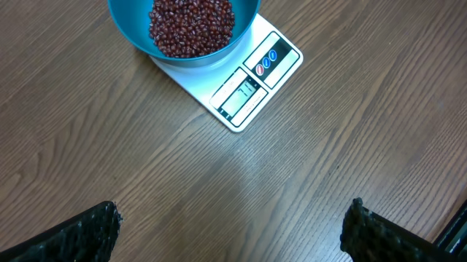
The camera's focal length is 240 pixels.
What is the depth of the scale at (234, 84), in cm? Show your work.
Physical size: about 15.1 cm
Edges: (194, 97), (263, 18)
Size in pixels = sqrt((263 - 194)^2 + (97 - 18)^2) = 105 px
Depth = focal length * physical size / size in pixels = 240 * 15.1 / 105 = 34.5 cm
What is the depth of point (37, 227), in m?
0.316
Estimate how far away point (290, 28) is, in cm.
36.2
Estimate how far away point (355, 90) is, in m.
0.353
